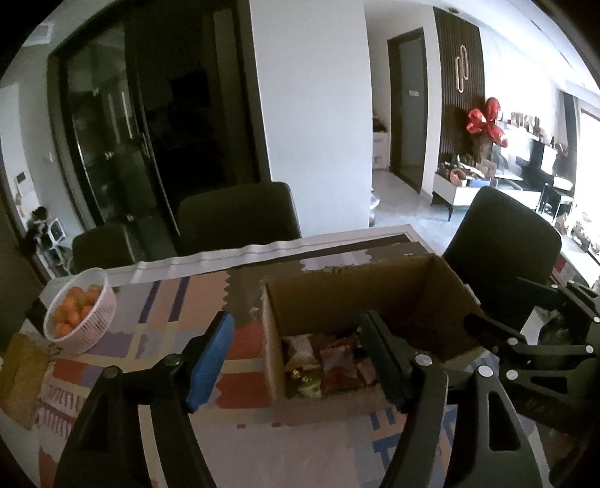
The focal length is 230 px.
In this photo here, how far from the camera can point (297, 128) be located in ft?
3.60

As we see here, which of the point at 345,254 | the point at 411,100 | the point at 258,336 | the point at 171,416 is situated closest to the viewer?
the point at 171,416

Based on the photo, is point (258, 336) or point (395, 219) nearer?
point (258, 336)

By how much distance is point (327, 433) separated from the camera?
0.782 feet

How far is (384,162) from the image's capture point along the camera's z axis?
10.445ft

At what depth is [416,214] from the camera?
212.7 centimetres

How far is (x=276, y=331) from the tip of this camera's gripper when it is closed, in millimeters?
177

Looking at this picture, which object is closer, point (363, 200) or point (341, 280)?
point (341, 280)

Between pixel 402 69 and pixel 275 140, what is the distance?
8.698ft

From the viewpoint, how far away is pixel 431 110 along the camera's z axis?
180.2 cm

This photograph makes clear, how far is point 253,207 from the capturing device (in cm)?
67.4

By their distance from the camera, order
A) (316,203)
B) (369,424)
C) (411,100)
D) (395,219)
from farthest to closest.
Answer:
1. (411,100)
2. (395,219)
3. (316,203)
4. (369,424)

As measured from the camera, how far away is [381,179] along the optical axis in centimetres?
294.1

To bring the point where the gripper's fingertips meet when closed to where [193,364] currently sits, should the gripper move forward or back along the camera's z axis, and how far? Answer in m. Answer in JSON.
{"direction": "back", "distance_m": 0.055}

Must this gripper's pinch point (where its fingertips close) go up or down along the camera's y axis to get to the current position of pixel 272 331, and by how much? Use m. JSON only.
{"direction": "down", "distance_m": 0.053}

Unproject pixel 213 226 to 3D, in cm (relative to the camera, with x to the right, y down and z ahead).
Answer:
(-25.8, -8.9, 67.2)

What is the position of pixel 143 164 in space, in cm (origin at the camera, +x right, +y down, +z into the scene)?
(-100.9, -59.4, 118.1)

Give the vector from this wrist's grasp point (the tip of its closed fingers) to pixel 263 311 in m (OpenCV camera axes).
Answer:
(-0.034, 0.022, 0.097)

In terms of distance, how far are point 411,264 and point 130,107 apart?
1.64 metres

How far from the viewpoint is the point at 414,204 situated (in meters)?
2.31

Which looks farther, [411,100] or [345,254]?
[411,100]

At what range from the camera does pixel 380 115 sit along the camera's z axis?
2.99m

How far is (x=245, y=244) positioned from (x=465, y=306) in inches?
23.79

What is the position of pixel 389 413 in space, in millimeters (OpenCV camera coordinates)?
(129, 220, 246)

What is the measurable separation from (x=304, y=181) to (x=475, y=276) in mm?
1011

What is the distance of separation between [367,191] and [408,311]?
117.4 cm

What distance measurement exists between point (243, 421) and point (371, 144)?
1.37 meters
